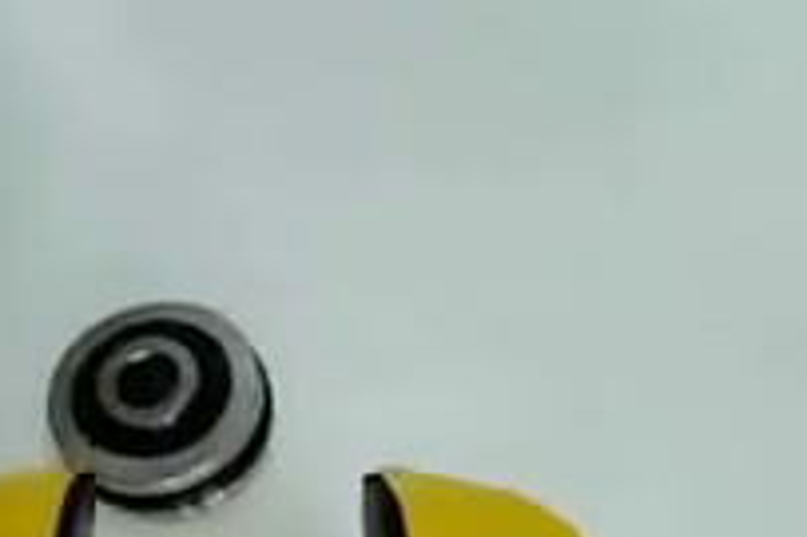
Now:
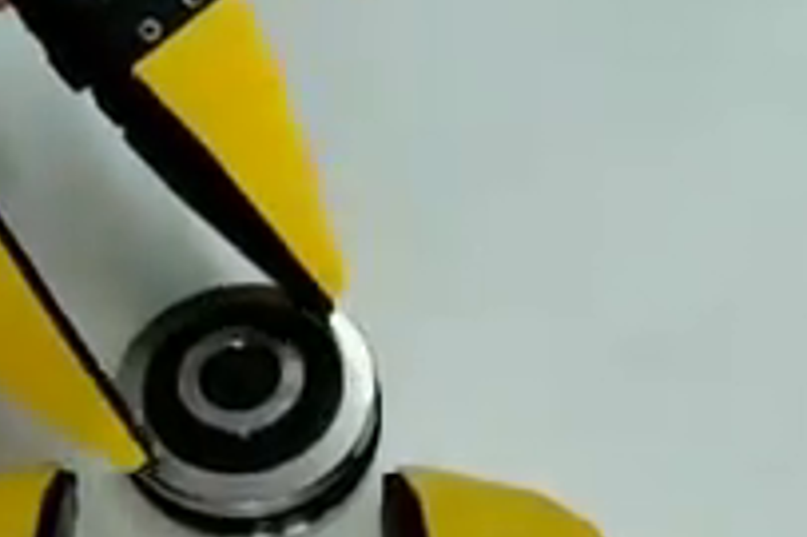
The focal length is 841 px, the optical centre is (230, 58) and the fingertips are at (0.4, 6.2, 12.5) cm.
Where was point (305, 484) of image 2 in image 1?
[210, 463]
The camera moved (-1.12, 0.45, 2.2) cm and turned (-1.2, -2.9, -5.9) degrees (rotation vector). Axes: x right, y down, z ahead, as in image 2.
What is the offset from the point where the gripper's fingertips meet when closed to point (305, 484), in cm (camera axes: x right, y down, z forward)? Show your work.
Match in image 1: (210, 463)
Lens distortion: too large to triangulate
Estimated depth ≈ 11.0 cm
Right of the camera ≈ 1.1 cm
Down from the camera ≈ 6.2 cm
From the fingertips = (right, down, depth) - fingertips = (1.1, 6.2, 11.0) - (0.4, 6.2, 12.5) = (0.7, 0.0, -1.5) cm
Between the fingers? yes
